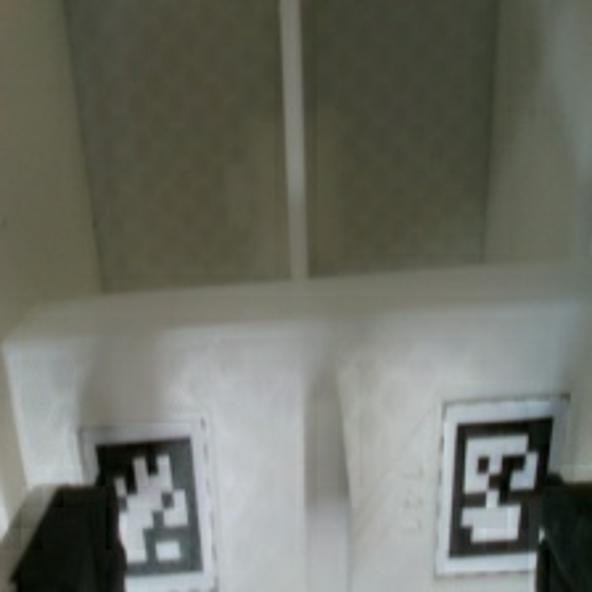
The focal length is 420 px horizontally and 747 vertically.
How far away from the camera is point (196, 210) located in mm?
133

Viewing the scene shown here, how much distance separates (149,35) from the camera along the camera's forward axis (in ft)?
0.400

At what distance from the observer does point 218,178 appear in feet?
0.430

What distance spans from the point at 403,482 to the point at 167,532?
0.046 meters

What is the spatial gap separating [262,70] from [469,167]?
67mm

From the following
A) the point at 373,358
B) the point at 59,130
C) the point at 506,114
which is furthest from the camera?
the point at 506,114

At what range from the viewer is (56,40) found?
113 mm

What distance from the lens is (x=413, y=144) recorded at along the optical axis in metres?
0.131

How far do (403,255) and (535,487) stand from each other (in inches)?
2.59

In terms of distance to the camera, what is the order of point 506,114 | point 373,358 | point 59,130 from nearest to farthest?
1. point 373,358
2. point 59,130
3. point 506,114

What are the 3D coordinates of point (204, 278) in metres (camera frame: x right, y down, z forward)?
(-0.032, -0.002, 0.138)

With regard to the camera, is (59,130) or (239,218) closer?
(59,130)

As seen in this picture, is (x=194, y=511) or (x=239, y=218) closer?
(x=194, y=511)

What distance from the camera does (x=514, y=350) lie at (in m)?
0.074

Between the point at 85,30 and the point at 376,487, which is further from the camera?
the point at 85,30

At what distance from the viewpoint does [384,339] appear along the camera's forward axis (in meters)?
0.074

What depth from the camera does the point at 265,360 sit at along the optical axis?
74 millimetres

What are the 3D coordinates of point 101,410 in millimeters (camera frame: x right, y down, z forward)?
(-36, 12, 76)

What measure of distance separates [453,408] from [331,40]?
7.4cm

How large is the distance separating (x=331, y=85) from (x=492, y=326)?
0.230ft

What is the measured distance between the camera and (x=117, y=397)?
0.248 ft

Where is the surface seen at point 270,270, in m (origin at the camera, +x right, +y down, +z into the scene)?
(-0.010, -0.004, 0.138)
